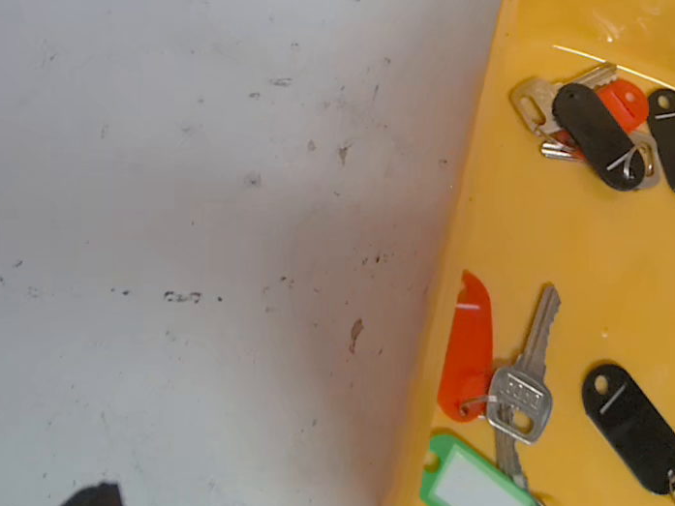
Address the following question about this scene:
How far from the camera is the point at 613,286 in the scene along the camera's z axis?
0.250 metres

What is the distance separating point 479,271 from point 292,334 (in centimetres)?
7.2

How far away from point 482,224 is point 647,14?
104mm

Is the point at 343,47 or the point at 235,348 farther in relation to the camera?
the point at 343,47

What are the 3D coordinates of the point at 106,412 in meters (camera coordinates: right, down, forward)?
(-0.070, 0.044, 0.222)

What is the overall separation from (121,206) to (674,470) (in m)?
0.216

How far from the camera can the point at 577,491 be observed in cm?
23.4

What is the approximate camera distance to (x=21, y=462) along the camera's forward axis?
21.7 centimetres

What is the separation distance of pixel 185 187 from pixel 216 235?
0.065 feet

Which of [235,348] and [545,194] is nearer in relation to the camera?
[235,348]

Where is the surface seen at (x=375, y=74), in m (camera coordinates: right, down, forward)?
(0.016, -0.067, 0.254)

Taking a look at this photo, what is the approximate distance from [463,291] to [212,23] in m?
0.135

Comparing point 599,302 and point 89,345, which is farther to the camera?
point 599,302

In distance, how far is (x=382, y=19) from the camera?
259 millimetres

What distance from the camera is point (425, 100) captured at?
10.03 inches

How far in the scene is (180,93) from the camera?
243mm

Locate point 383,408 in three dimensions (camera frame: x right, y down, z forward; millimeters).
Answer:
(17, 49, 232)

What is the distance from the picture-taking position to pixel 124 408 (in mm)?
223

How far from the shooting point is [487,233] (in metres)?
0.247

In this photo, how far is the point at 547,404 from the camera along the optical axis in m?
0.235

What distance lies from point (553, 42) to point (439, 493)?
0.172 metres
